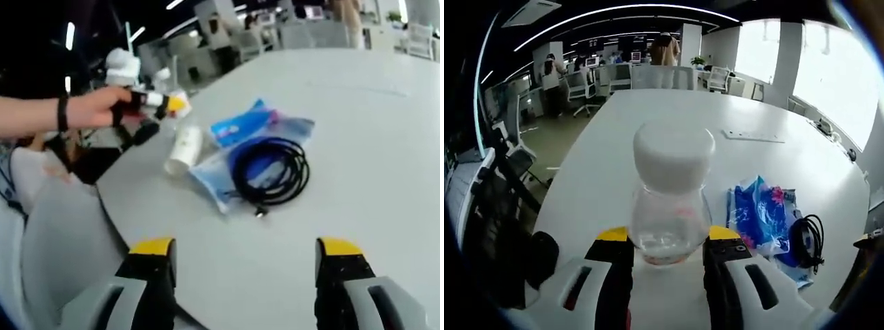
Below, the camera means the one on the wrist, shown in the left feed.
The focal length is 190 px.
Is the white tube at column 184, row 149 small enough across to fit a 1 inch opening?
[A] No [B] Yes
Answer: [A]
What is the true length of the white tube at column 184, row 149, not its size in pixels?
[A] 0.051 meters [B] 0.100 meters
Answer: [B]
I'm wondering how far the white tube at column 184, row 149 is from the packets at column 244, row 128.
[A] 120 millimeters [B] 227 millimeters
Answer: [A]
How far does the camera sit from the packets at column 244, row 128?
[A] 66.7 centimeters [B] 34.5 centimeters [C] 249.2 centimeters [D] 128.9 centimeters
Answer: [B]
